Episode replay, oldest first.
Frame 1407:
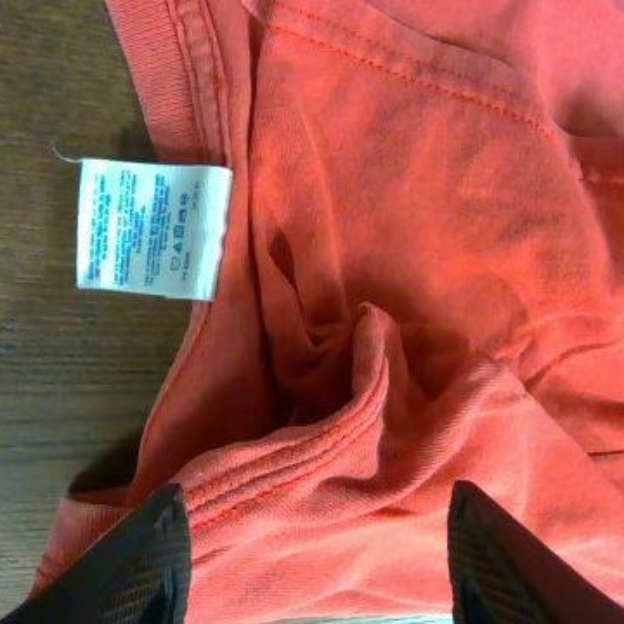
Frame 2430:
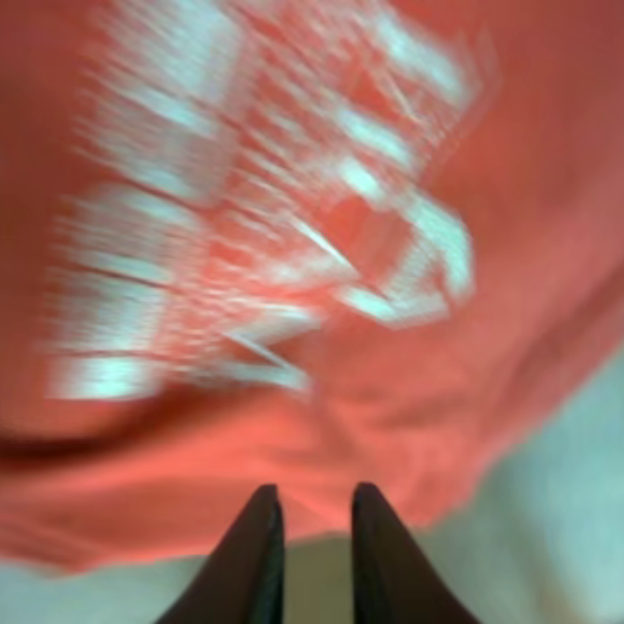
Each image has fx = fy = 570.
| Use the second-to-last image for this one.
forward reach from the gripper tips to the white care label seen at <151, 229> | 7.0 cm. |
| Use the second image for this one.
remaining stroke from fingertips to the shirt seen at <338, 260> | 10.5 cm. |
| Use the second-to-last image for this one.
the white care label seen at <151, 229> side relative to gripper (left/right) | Left. |
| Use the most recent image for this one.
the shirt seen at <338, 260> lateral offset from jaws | Right: 0.6 cm. |
